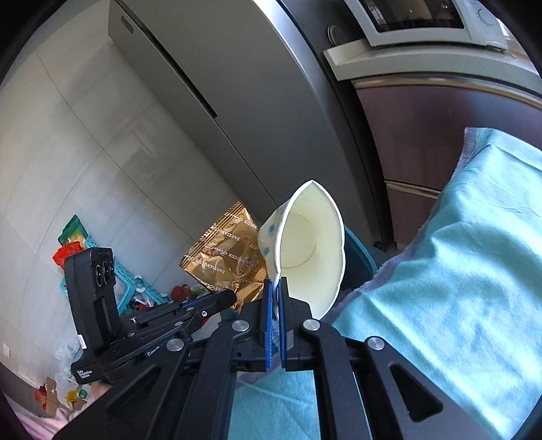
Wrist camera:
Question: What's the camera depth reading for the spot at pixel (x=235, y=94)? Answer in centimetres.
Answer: Approximately 53 cm.

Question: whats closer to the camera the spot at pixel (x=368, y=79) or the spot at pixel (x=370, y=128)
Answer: The spot at pixel (x=368, y=79).

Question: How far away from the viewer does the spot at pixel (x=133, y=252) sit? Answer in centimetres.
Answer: Approximately 94 cm.

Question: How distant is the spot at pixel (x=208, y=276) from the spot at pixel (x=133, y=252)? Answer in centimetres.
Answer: Approximately 101 cm.

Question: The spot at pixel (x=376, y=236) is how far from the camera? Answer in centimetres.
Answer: Approximately 72 cm.

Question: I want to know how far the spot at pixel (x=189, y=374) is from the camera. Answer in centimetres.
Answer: Approximately 6 cm.

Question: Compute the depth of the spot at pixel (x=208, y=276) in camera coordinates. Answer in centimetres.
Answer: Approximately 20 cm.

